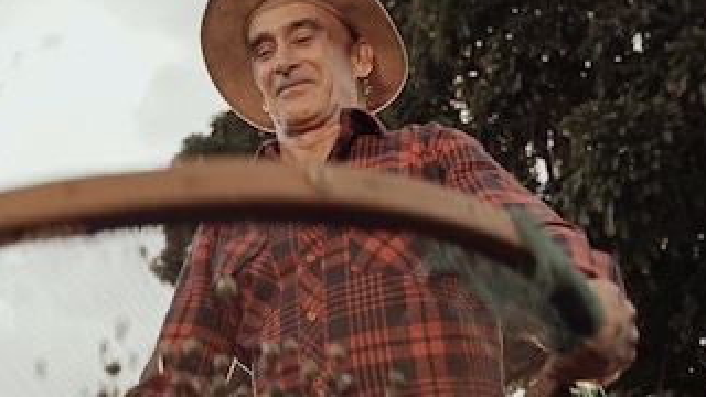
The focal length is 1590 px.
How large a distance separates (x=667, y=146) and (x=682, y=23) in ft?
2.96

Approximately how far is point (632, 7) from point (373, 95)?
790 cm

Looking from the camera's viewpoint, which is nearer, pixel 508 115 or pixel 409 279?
pixel 409 279

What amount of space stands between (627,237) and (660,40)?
1.35 m

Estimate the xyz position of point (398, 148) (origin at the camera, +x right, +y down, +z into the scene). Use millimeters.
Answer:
(68, -75, 2426)

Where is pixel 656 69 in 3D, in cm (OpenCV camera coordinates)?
(192, -81, 1025)

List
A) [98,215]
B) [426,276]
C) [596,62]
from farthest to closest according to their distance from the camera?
[596,62] > [426,276] > [98,215]

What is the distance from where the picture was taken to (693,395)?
483 inches

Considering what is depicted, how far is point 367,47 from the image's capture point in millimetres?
2708

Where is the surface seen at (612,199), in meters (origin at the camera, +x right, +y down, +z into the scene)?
(1.58, 0.01, 9.82)

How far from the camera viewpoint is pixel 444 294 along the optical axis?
204 cm

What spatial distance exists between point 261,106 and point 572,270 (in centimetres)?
124

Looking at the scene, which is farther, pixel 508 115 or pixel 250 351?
pixel 508 115

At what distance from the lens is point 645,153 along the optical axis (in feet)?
32.4

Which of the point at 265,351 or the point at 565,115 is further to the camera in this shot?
the point at 565,115

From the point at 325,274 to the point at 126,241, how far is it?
1.93 ft

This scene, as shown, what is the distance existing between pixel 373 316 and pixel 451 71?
9.46 metres

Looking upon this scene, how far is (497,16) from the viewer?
11.0 m

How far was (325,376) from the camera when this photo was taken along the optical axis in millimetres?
1993

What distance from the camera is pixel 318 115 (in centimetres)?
251

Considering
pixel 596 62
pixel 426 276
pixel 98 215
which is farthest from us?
pixel 596 62

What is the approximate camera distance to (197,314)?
7.63 ft

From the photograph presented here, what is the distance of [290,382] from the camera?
2.01 meters
